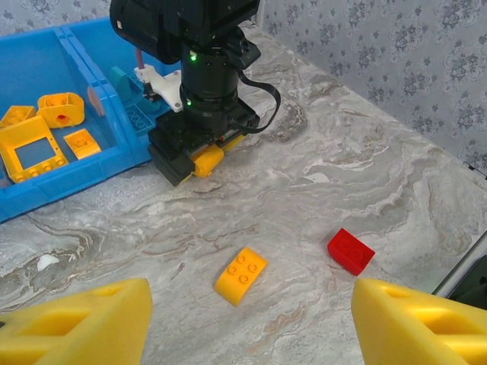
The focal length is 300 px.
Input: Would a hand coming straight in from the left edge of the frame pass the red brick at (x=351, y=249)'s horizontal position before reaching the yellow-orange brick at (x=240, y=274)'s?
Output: no
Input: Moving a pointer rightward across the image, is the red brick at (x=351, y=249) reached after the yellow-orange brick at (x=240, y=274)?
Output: yes
